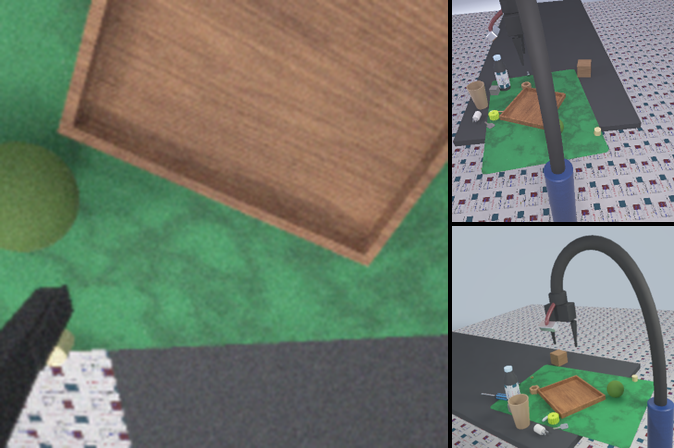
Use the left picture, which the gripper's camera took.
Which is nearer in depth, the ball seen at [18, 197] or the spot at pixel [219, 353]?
The ball seen at [18, 197].
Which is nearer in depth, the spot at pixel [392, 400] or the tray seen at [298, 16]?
The tray seen at [298, 16].
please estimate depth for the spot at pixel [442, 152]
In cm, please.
Around 30.9cm.
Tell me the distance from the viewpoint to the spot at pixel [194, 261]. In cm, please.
Around 39.2cm.
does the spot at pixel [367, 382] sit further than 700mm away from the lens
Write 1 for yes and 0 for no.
0
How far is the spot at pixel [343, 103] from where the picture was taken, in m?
Around 0.317m.
